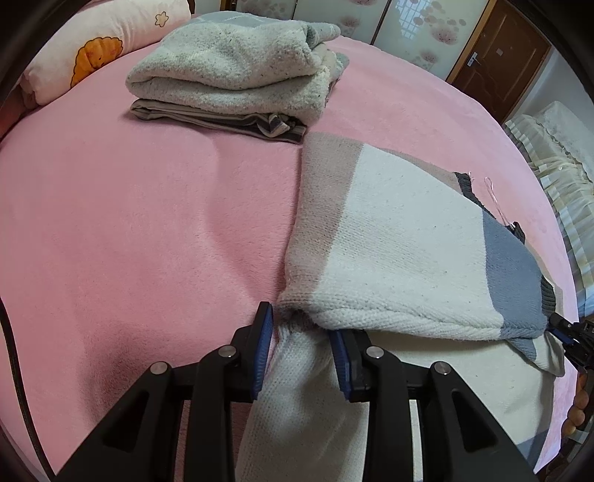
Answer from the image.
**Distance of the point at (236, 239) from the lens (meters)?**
~0.140 m

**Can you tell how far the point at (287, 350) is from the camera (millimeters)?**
~105 mm

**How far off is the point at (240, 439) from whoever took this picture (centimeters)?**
~8.1 cm

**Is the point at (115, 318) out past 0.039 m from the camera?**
Yep

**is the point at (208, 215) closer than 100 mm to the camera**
Nope

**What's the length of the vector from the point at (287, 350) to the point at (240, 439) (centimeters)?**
~5.4 cm

